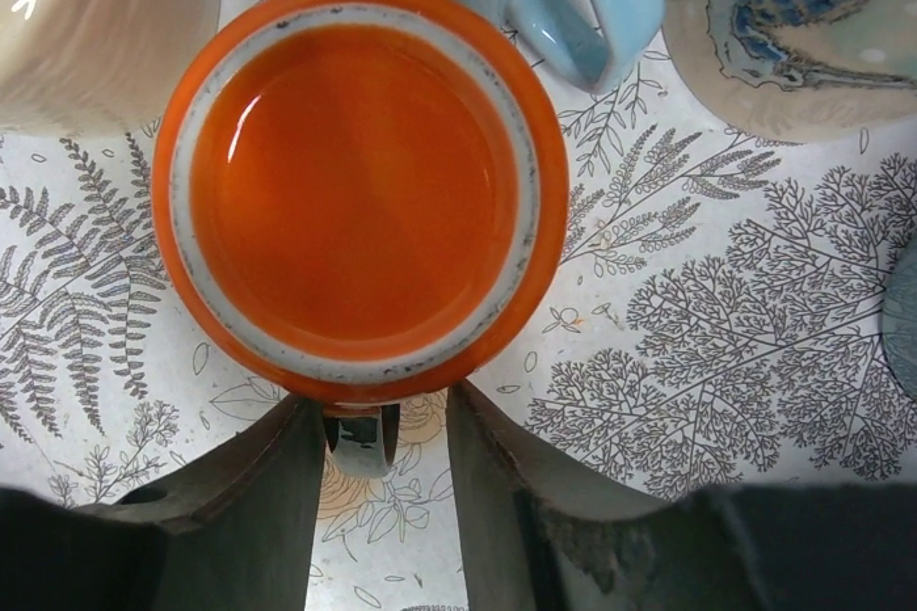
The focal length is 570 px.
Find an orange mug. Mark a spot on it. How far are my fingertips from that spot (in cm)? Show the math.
Where the fingertips would meet: pixel (385, 391), depth: about 14.9 cm
Orange mug: pixel (357, 197), depth: about 11.4 cm
Forward = object depth - fingertip depth = 11.4 - 14.9 = -3.5 cm
Right of the fingertips: about -0.5 cm
Down from the fingertips: about -4.3 cm
Distance = sqrt(forward^2 + right^2 + down^2) = sqrt((-3.5)^2 + (-0.5)^2 + (-4.3)^2) = 5.6 cm
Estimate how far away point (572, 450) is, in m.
0.199
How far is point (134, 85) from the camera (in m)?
0.154
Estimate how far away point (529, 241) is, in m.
0.108
